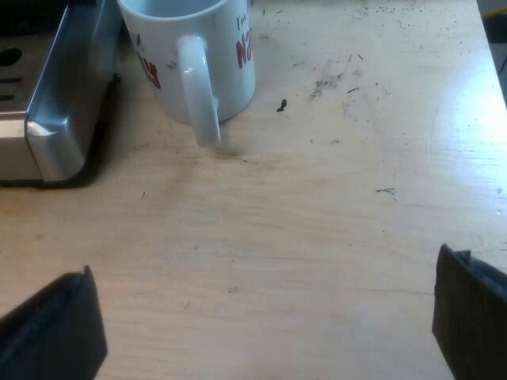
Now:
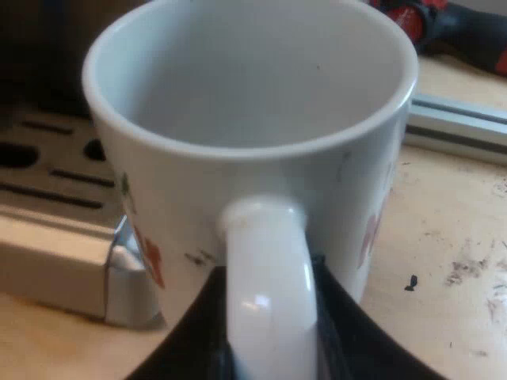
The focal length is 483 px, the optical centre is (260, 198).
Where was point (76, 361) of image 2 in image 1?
[36, 214]
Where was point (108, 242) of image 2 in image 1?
[22, 120]
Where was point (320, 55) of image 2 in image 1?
out of view
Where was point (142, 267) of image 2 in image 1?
[51, 133]
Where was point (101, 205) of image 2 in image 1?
[12, 97]
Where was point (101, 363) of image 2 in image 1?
[53, 212]
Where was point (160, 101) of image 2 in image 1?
out of view
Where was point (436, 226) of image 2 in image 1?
[303, 56]
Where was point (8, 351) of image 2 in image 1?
out of view
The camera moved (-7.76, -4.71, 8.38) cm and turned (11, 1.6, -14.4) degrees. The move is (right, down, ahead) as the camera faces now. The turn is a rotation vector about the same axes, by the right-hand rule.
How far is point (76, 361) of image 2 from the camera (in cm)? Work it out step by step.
Match in image 1: (36, 214)
Lens distortion: small
Without the rotation = (36, 214) rotated by (-11, -1.6, 14.4) degrees = (8, 248)
Shift in y = 248 − 361 = -113 px
Pixels from centre = 248 − 198 = 50 px
Depth = (focal length × move down − pixels from centre × move ahead) ÷ shift = (483 × (-4.71) − 50 × 8.38) ÷ (-113) = (-2274.93 − 419) ÷ (-113) = -2693.93 ÷ (-113) = 23.8 cm
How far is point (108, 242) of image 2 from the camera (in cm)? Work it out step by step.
Match in image 1: (22, 120)
Lens distortion: small
Without the rotation = (22, 120) rotated by (-11, -1.6, 14.4) degrees = (26, 154)
Shift in y = 154 − 242 = -88 px
Pixels from centre = 154 − 198 = -44 px
Depth = (focal length × move down − pixels from centre × move ahead) ÷ shift = (483 × (-4.71) − (-44) × 8.38) ÷ (-88) = (-2274.93 − (-368.72)) ÷ (-88) = -1906.21 ÷ (-88) = 21.7 cm
